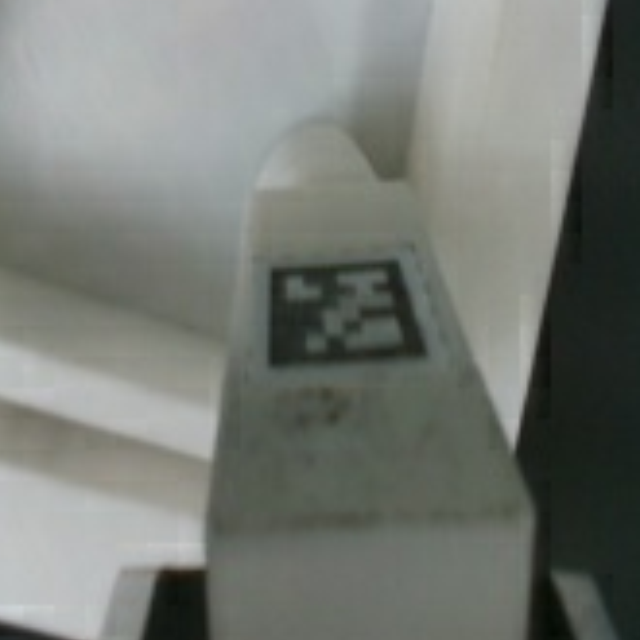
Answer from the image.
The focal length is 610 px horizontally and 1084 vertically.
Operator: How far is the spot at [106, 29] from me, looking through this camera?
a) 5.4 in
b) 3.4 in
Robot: a) 5.4 in
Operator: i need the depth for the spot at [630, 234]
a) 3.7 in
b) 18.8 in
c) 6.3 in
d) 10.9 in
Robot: c) 6.3 in
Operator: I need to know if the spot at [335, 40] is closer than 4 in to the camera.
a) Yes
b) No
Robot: b) No
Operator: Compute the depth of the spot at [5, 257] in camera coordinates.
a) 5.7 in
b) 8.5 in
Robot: a) 5.7 in
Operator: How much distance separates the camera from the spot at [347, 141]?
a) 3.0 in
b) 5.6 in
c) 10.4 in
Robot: b) 5.6 in
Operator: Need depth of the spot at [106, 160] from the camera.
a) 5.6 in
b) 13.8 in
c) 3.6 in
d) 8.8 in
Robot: a) 5.6 in
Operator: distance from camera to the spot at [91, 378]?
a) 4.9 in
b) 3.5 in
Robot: a) 4.9 in
